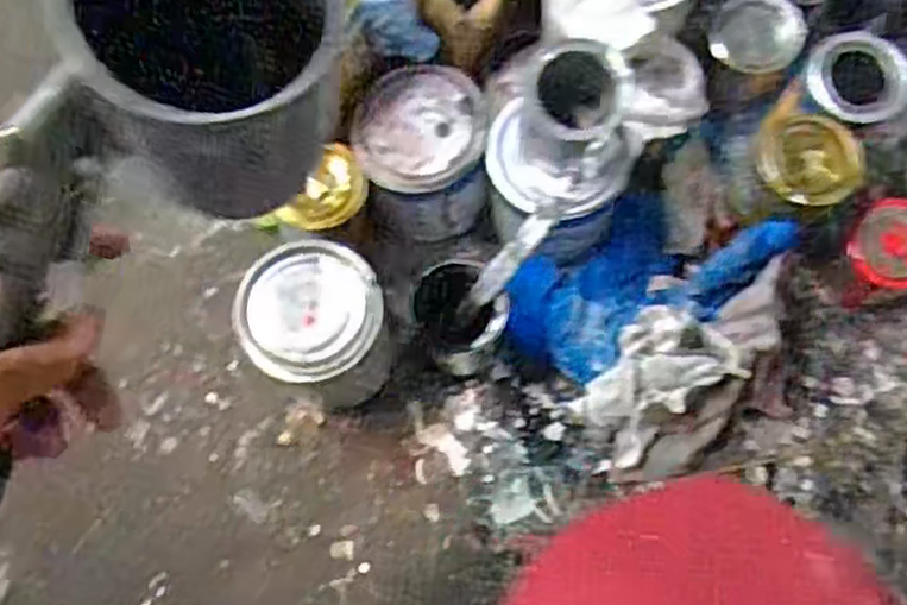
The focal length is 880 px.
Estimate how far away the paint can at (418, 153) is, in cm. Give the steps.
Edges: (420, 64), (420, 242)
Real span: about 14.5 cm
Span in the image = 242 - 64 = 178 px
Distance from the camera = focal length * real span / span in the image = 880 * 14.5 / 178 = 71.7 cm
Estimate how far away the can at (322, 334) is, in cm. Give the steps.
Edges: (324, 239), (324, 407)
Real span: about 13.5 cm
Span in the image = 407 - 239 = 168 px
Distance from the camera = focal length * real span / span in the image = 880 * 13.5 / 168 = 70.7 cm
